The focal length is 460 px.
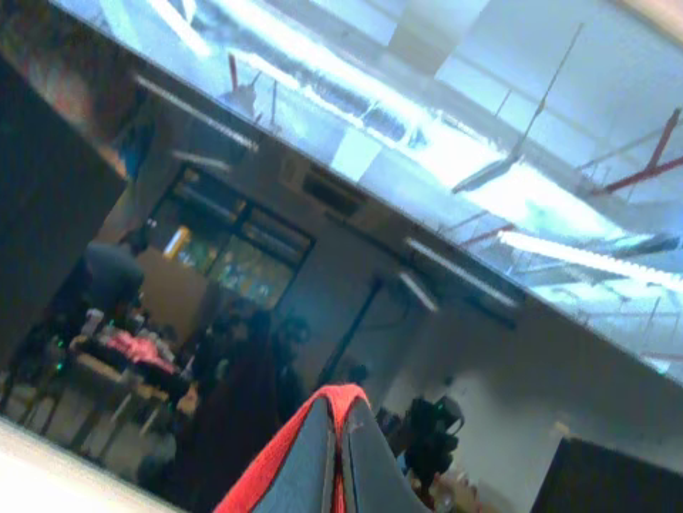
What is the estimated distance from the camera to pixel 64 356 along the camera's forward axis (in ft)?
1.72

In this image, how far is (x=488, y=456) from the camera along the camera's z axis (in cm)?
58.7

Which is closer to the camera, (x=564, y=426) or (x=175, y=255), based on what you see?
(x=175, y=255)

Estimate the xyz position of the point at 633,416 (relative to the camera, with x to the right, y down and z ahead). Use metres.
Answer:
(0.404, 0.221, 0.629)

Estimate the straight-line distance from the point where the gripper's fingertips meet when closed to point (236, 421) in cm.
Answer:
49.2

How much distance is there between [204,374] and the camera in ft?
1.81

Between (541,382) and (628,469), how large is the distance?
6.76 inches

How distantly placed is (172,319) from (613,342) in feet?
1.96

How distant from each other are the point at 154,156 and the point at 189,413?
0.32 meters

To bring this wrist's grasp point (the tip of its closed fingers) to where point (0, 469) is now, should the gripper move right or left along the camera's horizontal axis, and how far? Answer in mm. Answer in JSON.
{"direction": "left", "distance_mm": 329}

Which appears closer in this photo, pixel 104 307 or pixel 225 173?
pixel 104 307

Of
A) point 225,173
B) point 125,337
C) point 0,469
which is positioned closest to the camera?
point 0,469

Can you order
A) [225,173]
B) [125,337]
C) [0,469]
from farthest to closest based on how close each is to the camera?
1. [225,173]
2. [125,337]
3. [0,469]

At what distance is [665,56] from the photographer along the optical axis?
71.2 cm

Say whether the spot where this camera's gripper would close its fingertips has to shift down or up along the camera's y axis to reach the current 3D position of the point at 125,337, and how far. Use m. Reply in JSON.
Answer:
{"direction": "down", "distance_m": 0.061}

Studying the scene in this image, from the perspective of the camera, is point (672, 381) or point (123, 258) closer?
point (123, 258)

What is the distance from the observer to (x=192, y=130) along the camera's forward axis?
2.004 feet

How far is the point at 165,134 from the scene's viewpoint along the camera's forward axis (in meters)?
0.60

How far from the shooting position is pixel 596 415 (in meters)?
0.62

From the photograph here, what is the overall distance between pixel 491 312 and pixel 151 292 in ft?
1.44

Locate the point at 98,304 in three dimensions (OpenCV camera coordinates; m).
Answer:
(-0.286, 0.056, 0.543)

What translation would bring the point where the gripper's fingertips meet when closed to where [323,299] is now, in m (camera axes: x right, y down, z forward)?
(-0.022, 0.022, 0.499)

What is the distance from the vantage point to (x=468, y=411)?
23.34 inches

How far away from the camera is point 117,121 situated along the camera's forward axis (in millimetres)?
594

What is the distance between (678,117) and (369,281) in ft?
1.96

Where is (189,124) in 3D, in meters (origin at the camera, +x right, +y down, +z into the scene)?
(-0.201, -0.174, 0.611)

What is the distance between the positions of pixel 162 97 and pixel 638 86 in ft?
2.39
